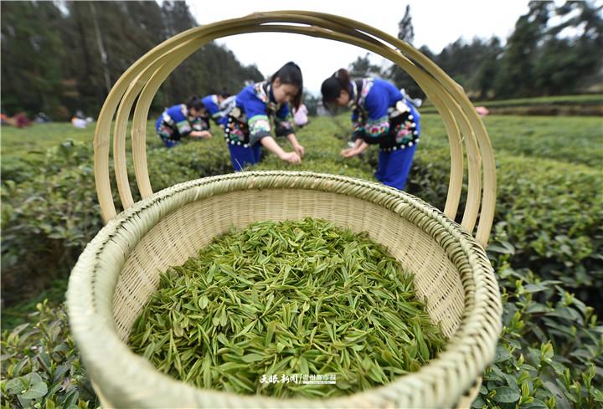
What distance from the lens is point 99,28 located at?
1488 centimetres

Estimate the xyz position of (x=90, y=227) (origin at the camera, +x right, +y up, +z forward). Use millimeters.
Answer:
(-1578, -169, 2137)

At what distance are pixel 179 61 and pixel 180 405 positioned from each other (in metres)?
1.17

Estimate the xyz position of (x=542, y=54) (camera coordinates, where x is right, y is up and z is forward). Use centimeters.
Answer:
(1774, 1104, 2102)

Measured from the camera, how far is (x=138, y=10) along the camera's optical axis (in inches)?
596

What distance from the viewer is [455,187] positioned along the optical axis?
1.21 metres

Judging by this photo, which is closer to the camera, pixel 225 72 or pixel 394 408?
pixel 394 408

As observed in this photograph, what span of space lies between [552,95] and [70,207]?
1134 inches

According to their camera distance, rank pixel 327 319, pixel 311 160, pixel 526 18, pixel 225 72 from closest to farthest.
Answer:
pixel 327 319 → pixel 311 160 → pixel 225 72 → pixel 526 18

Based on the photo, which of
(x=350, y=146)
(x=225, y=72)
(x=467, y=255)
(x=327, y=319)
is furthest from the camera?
(x=225, y=72)

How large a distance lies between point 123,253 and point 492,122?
1902cm

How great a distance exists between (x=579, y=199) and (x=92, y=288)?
10.3 ft

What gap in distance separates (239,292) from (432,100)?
1097 millimetres

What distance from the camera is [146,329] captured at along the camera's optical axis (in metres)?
0.97

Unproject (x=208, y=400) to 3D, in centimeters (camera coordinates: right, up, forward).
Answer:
(-15, -31, 45)

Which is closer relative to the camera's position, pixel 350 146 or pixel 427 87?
pixel 427 87

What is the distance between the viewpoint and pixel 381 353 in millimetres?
879

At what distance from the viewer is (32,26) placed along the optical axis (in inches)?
485

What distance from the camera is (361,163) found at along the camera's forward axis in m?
3.38

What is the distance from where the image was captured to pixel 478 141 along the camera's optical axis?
100cm

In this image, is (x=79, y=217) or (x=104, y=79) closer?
(x=79, y=217)

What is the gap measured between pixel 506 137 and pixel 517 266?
9520 mm

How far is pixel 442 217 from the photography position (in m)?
1.07
